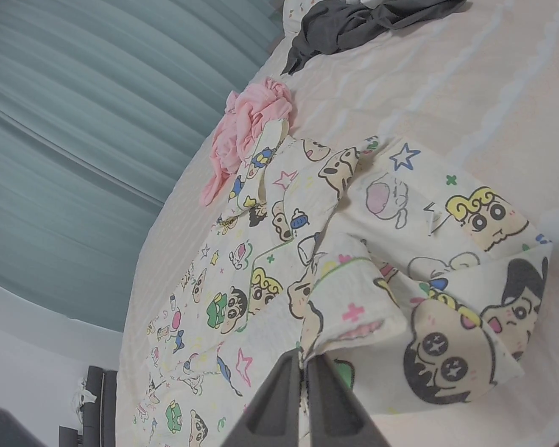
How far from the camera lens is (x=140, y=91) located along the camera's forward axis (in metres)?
1.158

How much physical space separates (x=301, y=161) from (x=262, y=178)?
70 millimetres

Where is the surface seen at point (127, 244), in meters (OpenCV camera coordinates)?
(-1.228, 0.156, 1.575)

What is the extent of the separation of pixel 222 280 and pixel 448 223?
26.9 cm

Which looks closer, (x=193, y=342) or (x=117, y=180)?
(x=193, y=342)

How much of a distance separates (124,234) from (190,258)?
1.486 meters

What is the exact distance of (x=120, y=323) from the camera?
188.6 centimetres

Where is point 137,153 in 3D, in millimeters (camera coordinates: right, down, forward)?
(-972, -481, 1332)

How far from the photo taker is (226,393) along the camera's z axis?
166 millimetres

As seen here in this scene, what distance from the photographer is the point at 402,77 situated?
0.648 ft

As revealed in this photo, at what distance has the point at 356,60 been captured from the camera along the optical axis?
0.298 metres

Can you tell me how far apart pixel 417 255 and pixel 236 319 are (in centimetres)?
18.3

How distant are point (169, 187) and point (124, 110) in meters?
0.609

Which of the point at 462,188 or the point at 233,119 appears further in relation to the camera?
the point at 233,119

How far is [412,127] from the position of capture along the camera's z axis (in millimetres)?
160

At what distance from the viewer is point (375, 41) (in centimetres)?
28.7

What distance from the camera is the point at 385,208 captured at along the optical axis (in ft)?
0.492

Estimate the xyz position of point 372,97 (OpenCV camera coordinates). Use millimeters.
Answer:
(104, -147, 222)

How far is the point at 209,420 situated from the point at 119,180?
5.475 feet

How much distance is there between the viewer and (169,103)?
4.132ft

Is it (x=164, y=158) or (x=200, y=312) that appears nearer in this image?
(x=200, y=312)

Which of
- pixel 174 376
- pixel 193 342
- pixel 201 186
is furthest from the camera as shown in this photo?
pixel 201 186

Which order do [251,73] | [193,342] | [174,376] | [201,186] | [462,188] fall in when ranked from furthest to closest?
[251,73], [201,186], [193,342], [174,376], [462,188]
